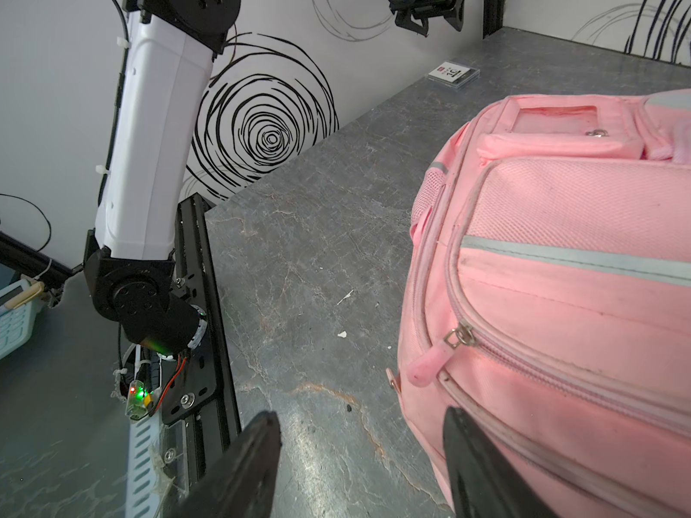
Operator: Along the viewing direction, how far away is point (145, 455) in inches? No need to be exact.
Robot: 13
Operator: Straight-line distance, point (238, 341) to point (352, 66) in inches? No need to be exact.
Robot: 21
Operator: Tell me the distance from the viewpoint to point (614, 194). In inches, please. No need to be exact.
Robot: 6
